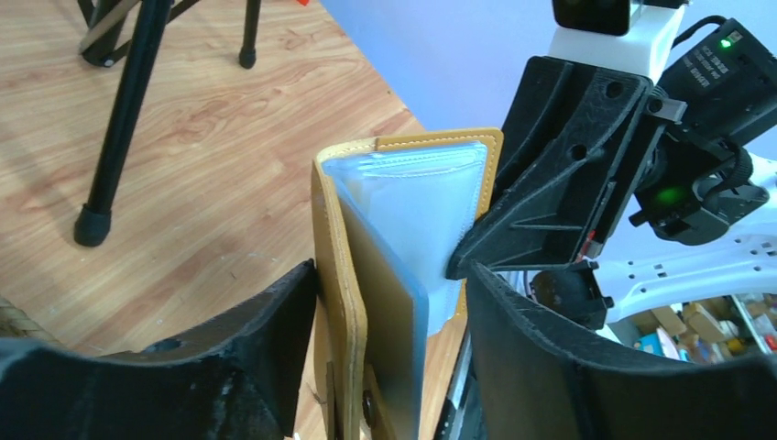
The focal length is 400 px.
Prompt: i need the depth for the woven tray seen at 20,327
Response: 17.0 cm

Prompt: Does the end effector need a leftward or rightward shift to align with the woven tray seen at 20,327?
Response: left

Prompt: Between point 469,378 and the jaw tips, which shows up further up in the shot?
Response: the jaw tips

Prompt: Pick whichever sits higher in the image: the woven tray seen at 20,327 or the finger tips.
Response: the finger tips

